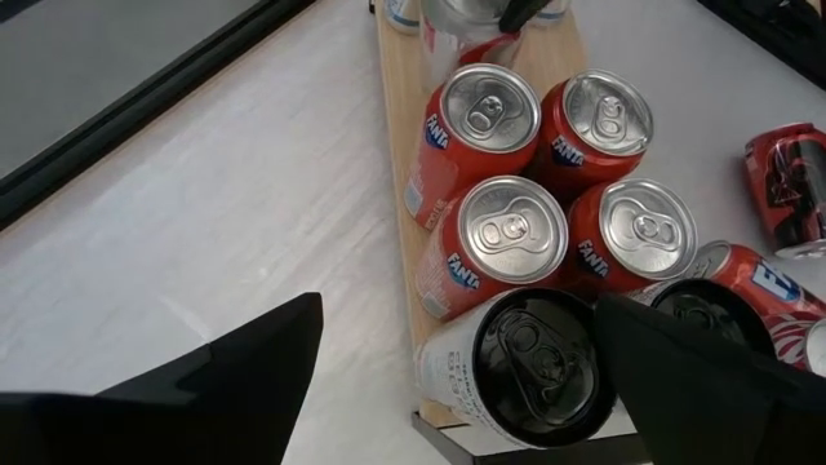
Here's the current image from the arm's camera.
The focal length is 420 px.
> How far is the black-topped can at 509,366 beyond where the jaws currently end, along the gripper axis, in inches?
1.0 in
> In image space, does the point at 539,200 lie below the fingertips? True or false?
False
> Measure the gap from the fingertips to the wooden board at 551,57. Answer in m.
0.359 m
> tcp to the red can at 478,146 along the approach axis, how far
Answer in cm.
11.5 cm
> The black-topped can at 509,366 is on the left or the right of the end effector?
Right
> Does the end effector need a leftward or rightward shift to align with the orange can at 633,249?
Right
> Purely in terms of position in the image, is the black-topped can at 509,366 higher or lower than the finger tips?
Lower
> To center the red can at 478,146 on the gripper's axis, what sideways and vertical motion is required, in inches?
0.8 in right, then 1.0 in up
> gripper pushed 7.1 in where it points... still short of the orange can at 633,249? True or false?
False
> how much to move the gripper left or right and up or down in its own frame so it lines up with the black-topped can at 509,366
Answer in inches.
0.9 in right, then 1.4 in down
